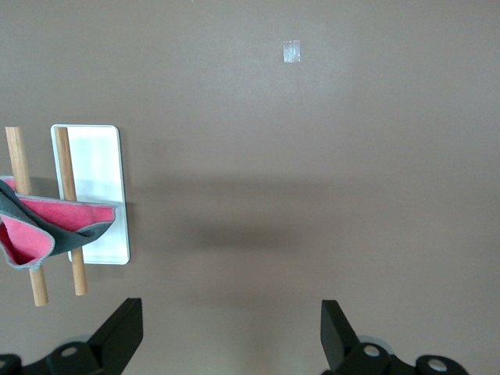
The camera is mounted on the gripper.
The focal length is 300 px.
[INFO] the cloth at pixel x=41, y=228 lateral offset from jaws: 253 millimeters left
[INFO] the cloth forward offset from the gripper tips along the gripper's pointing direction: 209 millimeters
